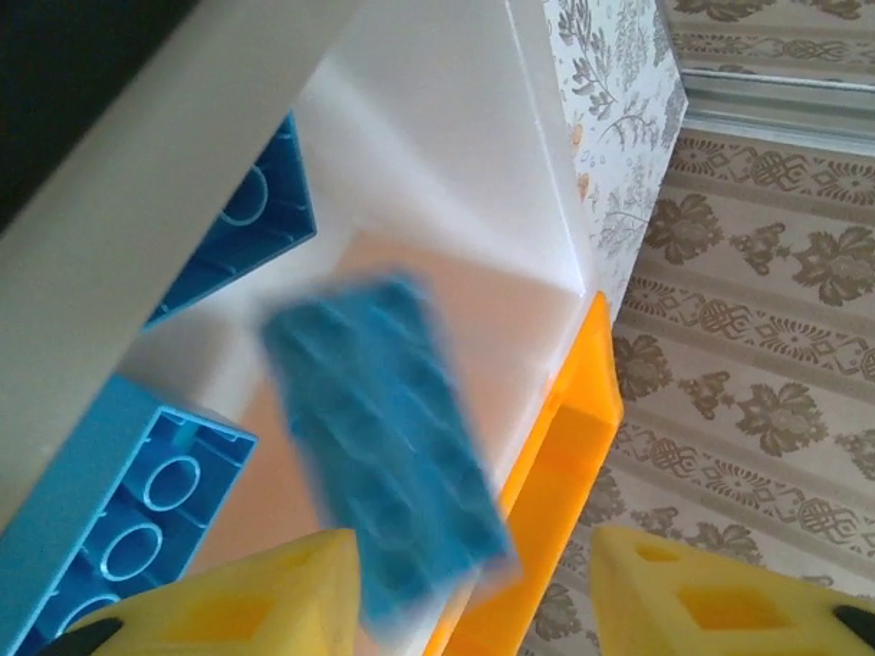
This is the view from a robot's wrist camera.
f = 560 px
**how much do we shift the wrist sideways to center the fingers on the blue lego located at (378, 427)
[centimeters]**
Best guess: 1.9 cm left.

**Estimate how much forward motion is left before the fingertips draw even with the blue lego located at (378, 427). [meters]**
Approximately 0.021 m.

